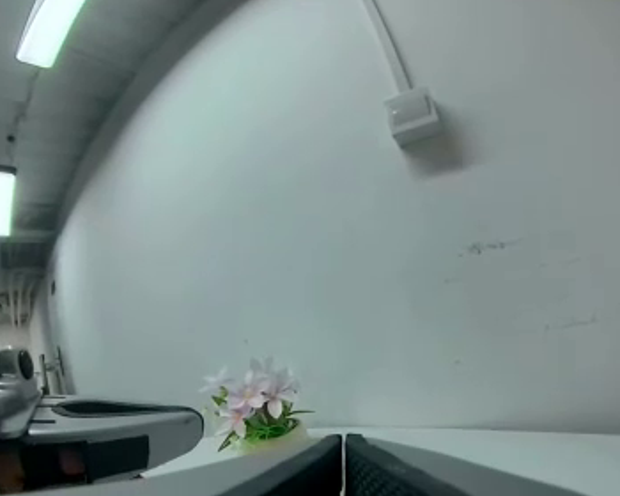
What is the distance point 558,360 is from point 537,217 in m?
0.23

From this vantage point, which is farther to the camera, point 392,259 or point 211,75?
point 211,75

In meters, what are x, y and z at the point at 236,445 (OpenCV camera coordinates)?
(-0.114, 0.272, 0.313)

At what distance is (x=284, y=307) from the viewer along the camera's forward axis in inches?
22.94

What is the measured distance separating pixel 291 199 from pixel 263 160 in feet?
0.47

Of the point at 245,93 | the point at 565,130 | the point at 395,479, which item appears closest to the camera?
the point at 395,479

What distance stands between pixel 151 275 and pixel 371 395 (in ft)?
2.87

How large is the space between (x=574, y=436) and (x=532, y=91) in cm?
56.9

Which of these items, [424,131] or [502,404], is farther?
[424,131]

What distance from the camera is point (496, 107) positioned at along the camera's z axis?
385mm

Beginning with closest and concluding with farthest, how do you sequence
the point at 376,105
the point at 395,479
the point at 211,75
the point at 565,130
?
the point at 395,479, the point at 565,130, the point at 376,105, the point at 211,75

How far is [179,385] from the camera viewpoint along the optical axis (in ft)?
2.66

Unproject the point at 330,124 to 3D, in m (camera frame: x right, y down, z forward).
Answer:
(0.038, -0.265, 0.564)

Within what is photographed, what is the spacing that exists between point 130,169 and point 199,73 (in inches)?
21.35

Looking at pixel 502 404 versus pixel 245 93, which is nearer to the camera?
pixel 502 404

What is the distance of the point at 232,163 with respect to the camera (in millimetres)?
721

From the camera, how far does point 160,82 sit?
1.08 m

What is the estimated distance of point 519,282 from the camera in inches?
13.37

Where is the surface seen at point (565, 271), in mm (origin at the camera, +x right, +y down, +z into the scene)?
(388, 19, 300)

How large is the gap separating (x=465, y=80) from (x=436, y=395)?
1.901 ft

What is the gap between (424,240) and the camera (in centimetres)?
43.4

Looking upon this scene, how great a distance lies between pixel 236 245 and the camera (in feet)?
2.24

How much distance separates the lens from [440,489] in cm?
5.0
